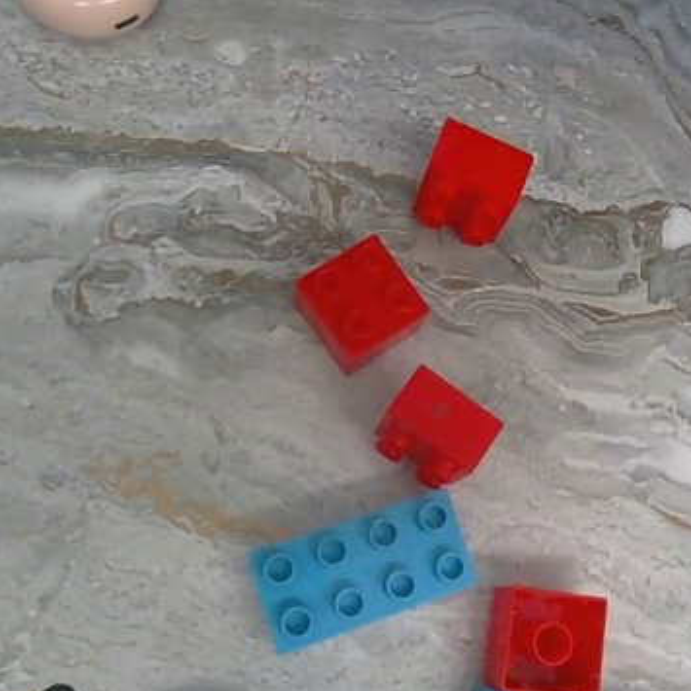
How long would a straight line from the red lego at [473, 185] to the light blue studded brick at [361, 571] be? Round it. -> ~13 centimeters
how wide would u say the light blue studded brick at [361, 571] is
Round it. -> ~3 centimeters
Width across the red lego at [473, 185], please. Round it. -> ~3 centimeters
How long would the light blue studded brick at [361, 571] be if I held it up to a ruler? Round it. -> ~6 centimeters
